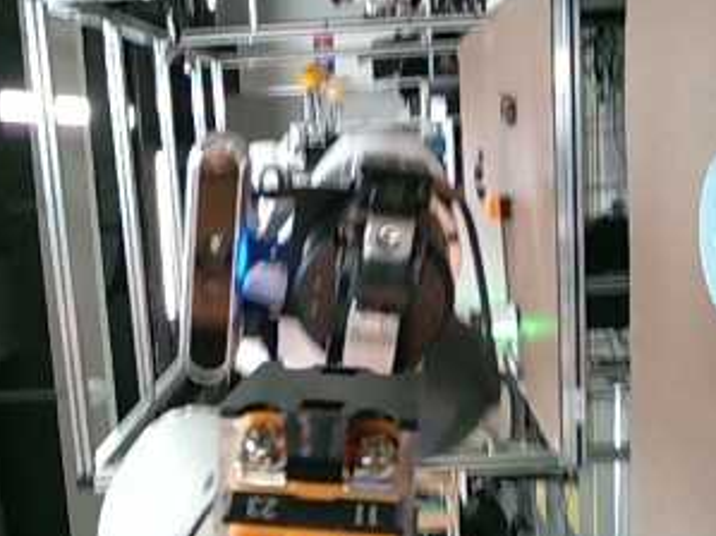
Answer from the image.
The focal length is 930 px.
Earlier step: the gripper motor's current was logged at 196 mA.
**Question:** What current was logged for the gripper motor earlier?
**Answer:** The gripper motor's current was logged at 196 mA.

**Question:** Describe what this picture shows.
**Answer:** A robot's wrist with a camera bar and an orange-and-black part with screws is seen close up, inside a metal-framed workspace with tan panels.

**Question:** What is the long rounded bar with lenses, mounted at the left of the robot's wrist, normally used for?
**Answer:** Capturing images or depth

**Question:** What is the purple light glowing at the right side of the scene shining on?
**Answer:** The light there is green, not purple.

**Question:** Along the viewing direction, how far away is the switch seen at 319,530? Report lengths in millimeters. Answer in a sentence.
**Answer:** It's 132 millimeters away.

